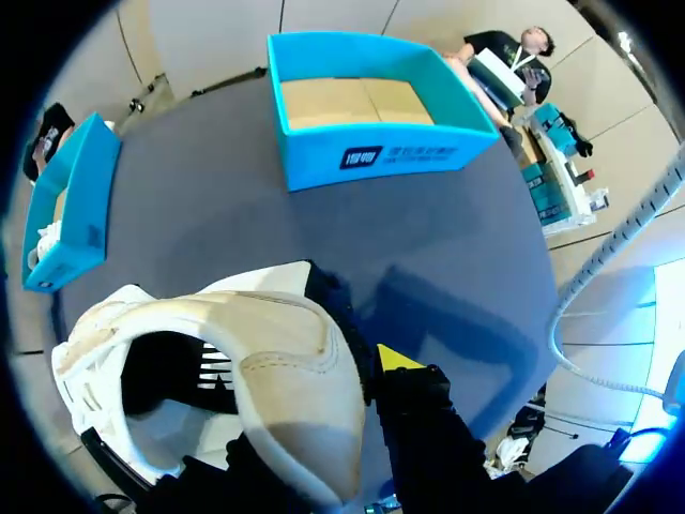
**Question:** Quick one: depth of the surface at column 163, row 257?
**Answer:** 267 millimetres

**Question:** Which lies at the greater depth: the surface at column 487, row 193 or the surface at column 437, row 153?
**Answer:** The surface at column 487, row 193

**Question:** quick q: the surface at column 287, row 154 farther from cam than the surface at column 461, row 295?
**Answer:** No

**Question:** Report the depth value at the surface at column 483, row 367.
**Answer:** 383 millimetres

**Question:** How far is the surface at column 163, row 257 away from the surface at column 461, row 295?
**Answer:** 534 millimetres

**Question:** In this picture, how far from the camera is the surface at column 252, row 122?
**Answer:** 338 millimetres

